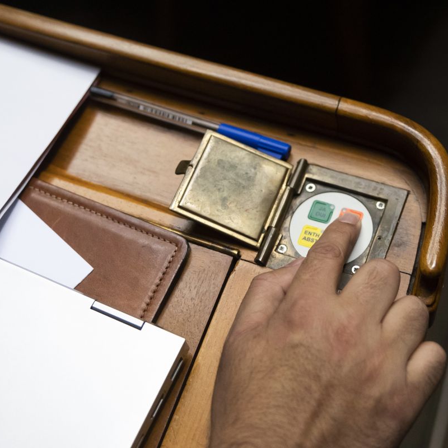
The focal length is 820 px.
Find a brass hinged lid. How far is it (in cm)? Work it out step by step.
Pixel: (232, 189)
Edge pixels: (177, 168), (283, 208)
Apparent span = sqrt((283 - 177)^2 + (208 - 168)^2) = 113 px
Real span: about 7.3 cm
Depth = focal length * real span / apparent span = 820 * 7.3 / 113 = 53.0 cm
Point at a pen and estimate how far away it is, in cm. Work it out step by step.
Pixel: (193, 122)
Edge pixels: (89, 91), (290, 150)
Apparent span = sqrt((290 - 89)^2 + (150 - 91)^2) = 209 px
Real span: about 14.4 cm
Depth = focal length * real span / apparent span = 820 * 14.4 / 209 = 56.5 cm
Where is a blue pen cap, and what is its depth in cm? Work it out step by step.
Pixel: (256, 140)
Edge pixels: (218, 127), (289, 152)
Apparent span = sqrt((289 - 218)^2 + (152 - 127)^2) = 75 px
Real span: about 5.0 cm
Depth = focal length * real span / apparent span = 820 * 5.0 / 75 = 54.7 cm
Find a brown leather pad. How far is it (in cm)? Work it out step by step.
Pixel: (112, 250)
Edge pixels: (29, 184), (168, 293)
Apparent span = sqrt((168 - 29)^2 + (293 - 184)^2) = 177 px
Real span: about 11.2 cm
Depth = focal length * real span / apparent span = 820 * 11.2 / 177 = 51.9 cm
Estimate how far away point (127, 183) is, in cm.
56.2
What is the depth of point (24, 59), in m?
0.599
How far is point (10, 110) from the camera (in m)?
0.574
